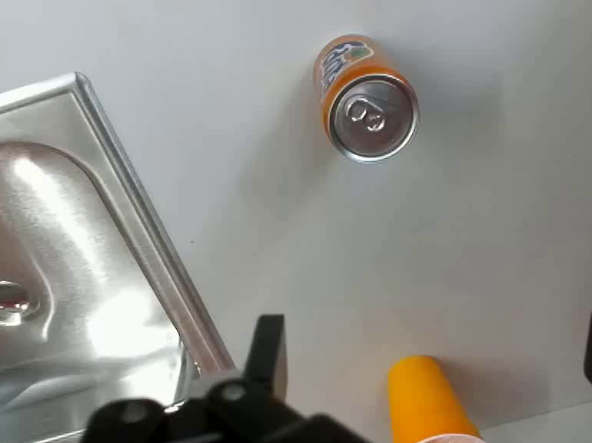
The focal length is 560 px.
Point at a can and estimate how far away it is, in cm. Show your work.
Pixel: (368, 102)
Opposite edges: (325, 129), (396, 70)
Apparent size = sqrt((396 - 325)^2 + (129 - 70)^2) = 92 px
Actual size ≈ 5.2 cm
Distance from the camera = focal length * actual size / apparent size = 560 * 5.2 / 92 = 31.7 cm
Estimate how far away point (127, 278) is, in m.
0.589
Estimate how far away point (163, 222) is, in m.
0.467
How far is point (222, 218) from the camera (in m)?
0.470
